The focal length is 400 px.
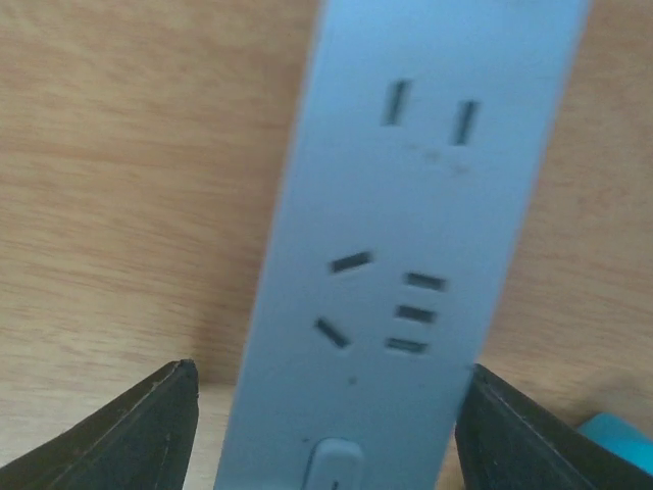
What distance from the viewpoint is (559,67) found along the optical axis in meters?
0.067

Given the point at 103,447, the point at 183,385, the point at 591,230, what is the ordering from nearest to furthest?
the point at 103,447 → the point at 183,385 → the point at 591,230

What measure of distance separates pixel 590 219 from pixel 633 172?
1.7 centimetres

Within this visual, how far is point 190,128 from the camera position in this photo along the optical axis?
0.310 feet

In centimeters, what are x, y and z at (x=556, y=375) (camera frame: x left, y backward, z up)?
(-6.7, -11.4, -3.8)

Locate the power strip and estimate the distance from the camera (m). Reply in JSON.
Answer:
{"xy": [408, 204], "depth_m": 0.069}

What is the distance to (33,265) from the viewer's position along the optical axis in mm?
95

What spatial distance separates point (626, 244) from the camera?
111 mm

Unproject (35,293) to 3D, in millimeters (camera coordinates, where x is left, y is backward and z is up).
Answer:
(70, -96, -12)

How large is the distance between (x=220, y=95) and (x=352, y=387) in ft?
0.234

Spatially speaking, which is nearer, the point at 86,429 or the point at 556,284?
the point at 86,429

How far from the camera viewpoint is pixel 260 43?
0.307 feet

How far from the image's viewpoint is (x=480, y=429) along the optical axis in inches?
3.16

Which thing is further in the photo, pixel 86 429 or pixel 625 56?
pixel 625 56

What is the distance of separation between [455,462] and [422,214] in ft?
0.272

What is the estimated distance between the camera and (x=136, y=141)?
0.308ft

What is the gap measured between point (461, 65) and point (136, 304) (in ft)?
0.292

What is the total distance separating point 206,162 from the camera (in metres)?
0.096
